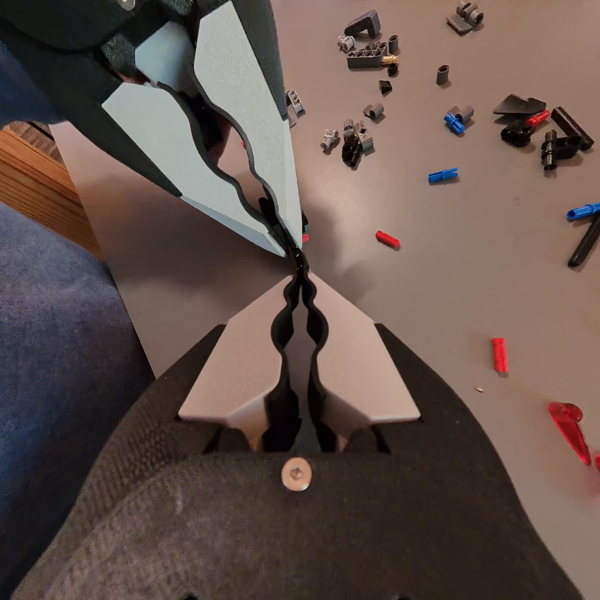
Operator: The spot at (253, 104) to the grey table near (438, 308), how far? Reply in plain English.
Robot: About 13.3 cm apart.
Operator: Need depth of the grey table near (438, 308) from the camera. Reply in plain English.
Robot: 13.7 cm.
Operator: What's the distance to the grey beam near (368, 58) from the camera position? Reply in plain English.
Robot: 20.3 cm.
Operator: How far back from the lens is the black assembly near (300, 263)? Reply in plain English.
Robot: Maybe 15.4 cm.
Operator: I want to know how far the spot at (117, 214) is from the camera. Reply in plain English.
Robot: Roughly 27.3 cm from the viewpoint.
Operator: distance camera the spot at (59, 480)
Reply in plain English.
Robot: 14.4 cm.
